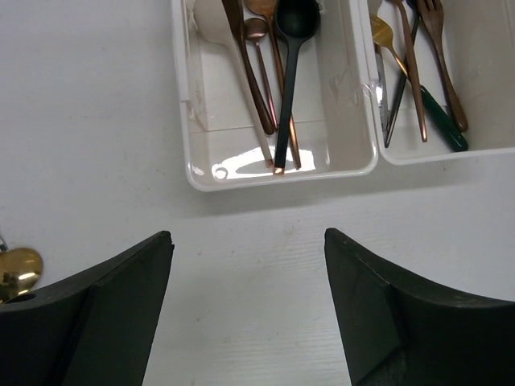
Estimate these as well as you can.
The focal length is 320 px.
gap fingertips the smaller spoon at x=256, y=27: 26 cm.
gripper lateral delta to the utensil at x=298, y=16: Right 4 cm.
TCP to the utensil at x=298, y=16 along tool axis: 25 cm.
